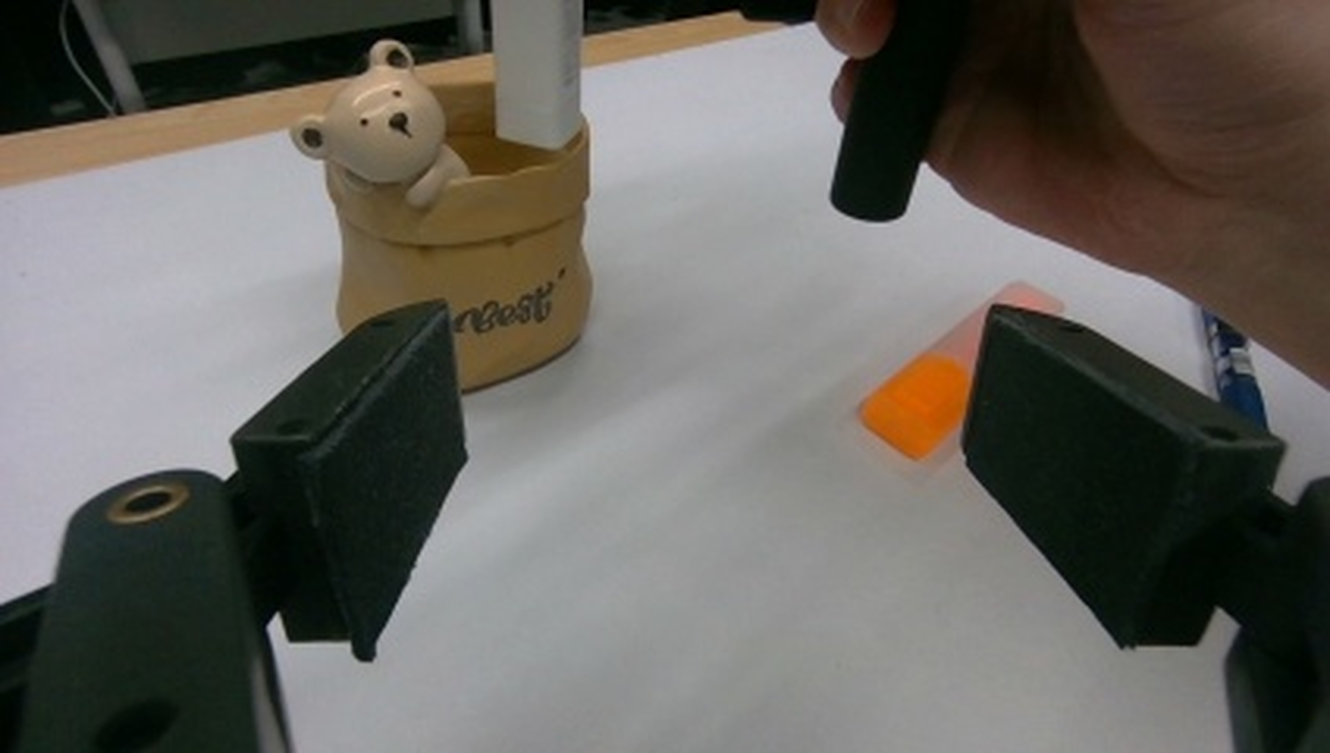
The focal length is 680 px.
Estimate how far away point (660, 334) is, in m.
0.262
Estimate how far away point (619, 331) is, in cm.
26.1
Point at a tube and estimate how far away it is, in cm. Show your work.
Position in the image: (534, 73)
Endpoints: (497, 75), (578, 75)
Apparent span = 578 - 497 = 81 px
True span ≈ 2.2 cm
Depth = focal length × true span / apparent span = 680 × 2.2 / 81 = 18.5 cm
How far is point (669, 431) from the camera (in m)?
0.227
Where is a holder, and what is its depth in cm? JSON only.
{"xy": [456, 236], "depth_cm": 18.6}
